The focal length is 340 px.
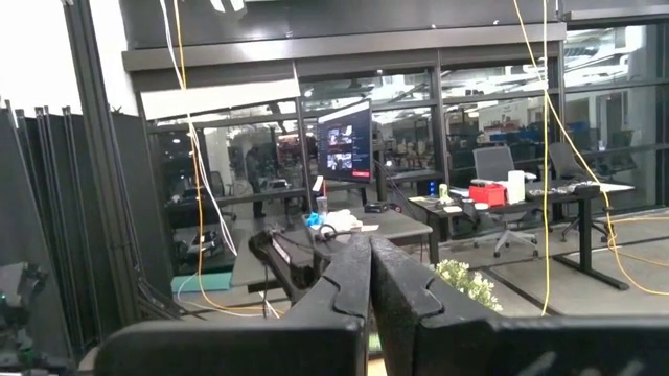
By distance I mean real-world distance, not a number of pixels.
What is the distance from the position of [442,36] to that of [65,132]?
11.350 ft

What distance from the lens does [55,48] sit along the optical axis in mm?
2495

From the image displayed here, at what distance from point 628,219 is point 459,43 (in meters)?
3.19

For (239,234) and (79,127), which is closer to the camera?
(79,127)

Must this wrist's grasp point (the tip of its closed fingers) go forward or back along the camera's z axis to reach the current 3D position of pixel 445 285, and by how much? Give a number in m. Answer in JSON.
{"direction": "back", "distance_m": 0.039}

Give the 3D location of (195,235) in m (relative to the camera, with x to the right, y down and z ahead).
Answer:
(-1.549, 0.504, 3.593)

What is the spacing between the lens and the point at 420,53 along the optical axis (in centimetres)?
361.0

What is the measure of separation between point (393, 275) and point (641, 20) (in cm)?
606.0

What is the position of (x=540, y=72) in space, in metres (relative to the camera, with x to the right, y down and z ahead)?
(2.286, -1.326, 3.835)

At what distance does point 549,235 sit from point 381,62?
111.71 inches

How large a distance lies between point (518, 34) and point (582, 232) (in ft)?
7.18

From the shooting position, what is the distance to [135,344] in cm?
3.5

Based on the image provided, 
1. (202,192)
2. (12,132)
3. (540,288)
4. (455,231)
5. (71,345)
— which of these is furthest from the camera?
(455,231)

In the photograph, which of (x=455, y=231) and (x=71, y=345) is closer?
(x=71, y=345)

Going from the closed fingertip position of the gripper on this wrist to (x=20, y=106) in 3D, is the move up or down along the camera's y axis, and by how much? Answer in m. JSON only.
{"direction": "up", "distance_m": 0.546}

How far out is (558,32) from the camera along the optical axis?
12.594 ft

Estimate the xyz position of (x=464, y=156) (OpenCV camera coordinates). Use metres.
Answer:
(1.410, -0.368, 3.855)

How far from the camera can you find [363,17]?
348.3 centimetres

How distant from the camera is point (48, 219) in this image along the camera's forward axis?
219.5 cm

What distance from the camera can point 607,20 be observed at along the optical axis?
4.05 m

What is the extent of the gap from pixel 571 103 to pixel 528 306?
309.7 centimetres

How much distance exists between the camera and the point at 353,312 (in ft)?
0.20

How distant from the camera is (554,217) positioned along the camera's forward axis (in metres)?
4.35

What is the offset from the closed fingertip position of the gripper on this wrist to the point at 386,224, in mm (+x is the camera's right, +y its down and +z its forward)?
(184, 135, 1350)

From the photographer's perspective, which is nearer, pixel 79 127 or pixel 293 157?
pixel 79 127

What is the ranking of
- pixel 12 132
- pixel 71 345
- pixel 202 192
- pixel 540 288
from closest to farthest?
pixel 12 132
pixel 71 345
pixel 540 288
pixel 202 192

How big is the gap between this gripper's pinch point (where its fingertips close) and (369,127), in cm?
119.6
